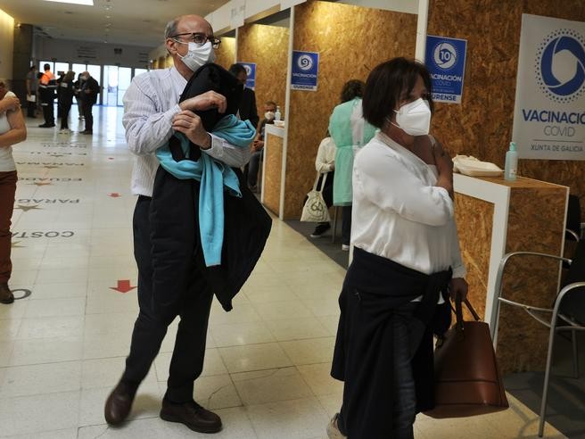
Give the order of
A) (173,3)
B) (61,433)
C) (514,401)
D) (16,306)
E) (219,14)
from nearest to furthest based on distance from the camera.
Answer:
1. (61,433)
2. (514,401)
3. (16,306)
4. (219,14)
5. (173,3)

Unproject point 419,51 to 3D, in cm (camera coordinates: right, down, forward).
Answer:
(74, -97, 353)

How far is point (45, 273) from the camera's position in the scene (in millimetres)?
4374

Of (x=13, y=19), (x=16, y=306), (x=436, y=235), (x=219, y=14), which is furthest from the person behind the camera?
(x=13, y=19)

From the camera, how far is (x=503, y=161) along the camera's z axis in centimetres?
384

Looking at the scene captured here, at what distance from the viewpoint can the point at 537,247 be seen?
3.00 metres

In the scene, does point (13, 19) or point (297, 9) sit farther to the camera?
point (13, 19)

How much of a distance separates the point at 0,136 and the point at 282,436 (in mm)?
2398

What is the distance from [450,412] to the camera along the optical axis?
1907 millimetres

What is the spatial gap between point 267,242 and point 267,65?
199 inches

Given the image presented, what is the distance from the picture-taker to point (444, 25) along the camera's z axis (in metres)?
3.51

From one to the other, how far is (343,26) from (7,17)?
18.9 metres

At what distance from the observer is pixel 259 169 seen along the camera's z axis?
914cm

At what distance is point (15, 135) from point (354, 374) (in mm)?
2617

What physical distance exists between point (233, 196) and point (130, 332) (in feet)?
5.07

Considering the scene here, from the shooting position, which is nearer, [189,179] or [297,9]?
[189,179]

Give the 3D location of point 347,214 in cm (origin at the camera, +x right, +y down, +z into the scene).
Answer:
(50, -4, 552)

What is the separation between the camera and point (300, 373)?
9.90 feet

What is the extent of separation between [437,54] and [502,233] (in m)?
1.18

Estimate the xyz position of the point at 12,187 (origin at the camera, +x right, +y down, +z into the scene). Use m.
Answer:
(-1.70, -0.19, 3.67)

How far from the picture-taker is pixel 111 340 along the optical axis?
10.8 feet

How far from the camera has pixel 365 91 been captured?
1892 millimetres

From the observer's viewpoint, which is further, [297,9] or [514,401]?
[297,9]
